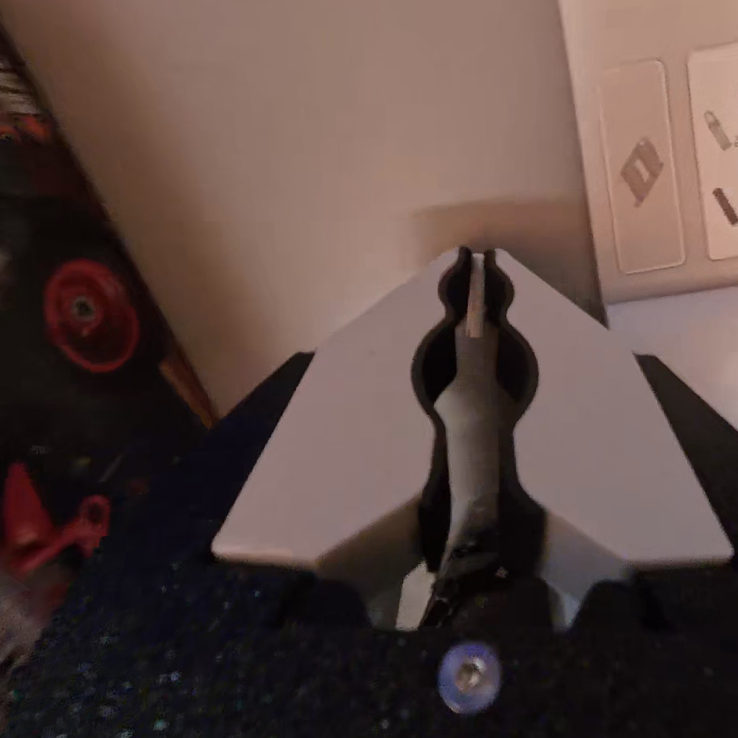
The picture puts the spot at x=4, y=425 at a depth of 5.5 inches.
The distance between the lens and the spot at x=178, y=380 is 7.4 inches.
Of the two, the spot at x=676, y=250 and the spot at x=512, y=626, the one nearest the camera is the spot at x=676, y=250.
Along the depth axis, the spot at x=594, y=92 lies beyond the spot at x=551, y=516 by 2.3 inches.
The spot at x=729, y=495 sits 2.6 inches from the camera.
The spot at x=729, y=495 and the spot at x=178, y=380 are 6.4 inches apart.
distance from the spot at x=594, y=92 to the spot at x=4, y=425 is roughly 6.4 inches
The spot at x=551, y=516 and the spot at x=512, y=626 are 4.0 inches apart.
